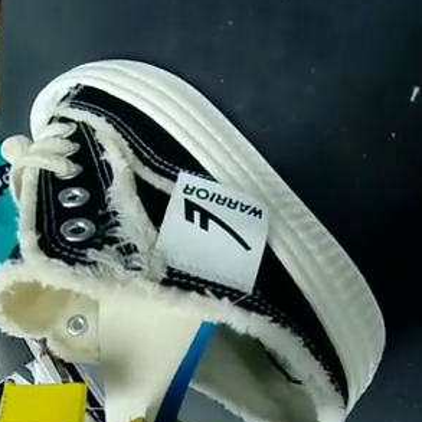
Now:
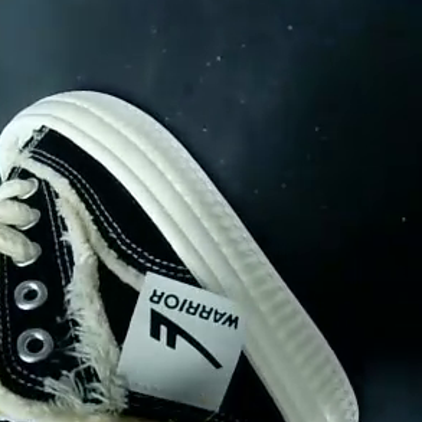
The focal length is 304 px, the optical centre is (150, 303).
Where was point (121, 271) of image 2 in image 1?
[155, 180]
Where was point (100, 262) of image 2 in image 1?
[136, 175]
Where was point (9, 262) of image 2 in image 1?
[53, 176]
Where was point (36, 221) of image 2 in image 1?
[76, 150]
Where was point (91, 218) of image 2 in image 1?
[127, 143]
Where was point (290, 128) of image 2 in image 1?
[292, 72]
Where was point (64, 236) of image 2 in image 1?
[102, 156]
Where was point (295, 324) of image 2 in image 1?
[311, 229]
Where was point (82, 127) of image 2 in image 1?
[115, 81]
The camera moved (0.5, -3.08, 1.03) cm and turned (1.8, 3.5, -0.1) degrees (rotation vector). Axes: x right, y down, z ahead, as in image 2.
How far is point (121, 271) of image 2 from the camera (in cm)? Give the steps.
In image 1: (155, 180)
Lens distortion: too large to triangulate
Depth by eye ≈ 10.2 cm
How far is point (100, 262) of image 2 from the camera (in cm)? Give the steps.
In image 1: (136, 175)
Lens distortion: too large to triangulate
Depth by eye ≈ 10.4 cm
